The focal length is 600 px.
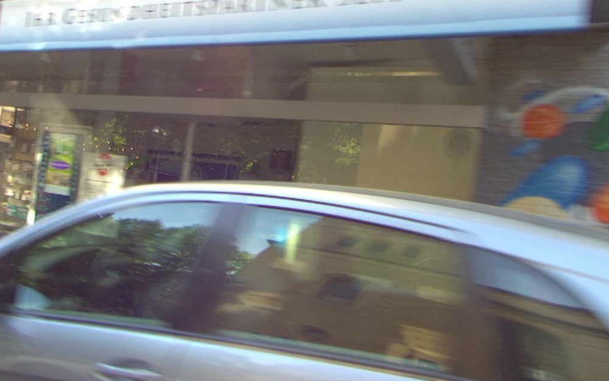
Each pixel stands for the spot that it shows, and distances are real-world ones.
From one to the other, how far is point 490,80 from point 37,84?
725cm

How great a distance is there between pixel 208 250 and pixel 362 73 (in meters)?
4.52

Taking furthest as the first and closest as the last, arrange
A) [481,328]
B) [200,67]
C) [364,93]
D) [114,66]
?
[200,67] > [114,66] > [364,93] > [481,328]

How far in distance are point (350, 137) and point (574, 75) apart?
6.66 feet

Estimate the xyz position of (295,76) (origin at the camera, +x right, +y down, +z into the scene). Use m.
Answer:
(-0.13, -1.27, 7.07)

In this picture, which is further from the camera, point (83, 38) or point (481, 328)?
point (83, 38)

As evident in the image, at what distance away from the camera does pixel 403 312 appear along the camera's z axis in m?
3.07

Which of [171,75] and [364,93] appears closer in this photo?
[364,93]

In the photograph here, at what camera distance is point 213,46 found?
415 centimetres

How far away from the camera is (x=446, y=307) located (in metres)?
3.07

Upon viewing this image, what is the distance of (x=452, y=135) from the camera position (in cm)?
580

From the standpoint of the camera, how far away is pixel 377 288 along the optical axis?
319 centimetres

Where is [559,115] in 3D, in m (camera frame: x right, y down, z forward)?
(1.86, -0.54, 4.89)

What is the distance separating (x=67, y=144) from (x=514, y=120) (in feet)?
16.3

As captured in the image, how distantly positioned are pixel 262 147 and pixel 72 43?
265 inches

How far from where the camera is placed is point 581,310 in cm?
172

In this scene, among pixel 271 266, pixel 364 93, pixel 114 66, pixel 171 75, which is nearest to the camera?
pixel 271 266

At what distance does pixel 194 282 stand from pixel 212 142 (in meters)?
9.05

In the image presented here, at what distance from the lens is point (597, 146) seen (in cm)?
478

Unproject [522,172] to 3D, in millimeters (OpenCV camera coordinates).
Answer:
(1629, -124, 4945)

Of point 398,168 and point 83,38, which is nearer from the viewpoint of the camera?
point 83,38

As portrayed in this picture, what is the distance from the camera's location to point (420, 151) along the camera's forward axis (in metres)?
5.89

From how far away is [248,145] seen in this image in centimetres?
1141
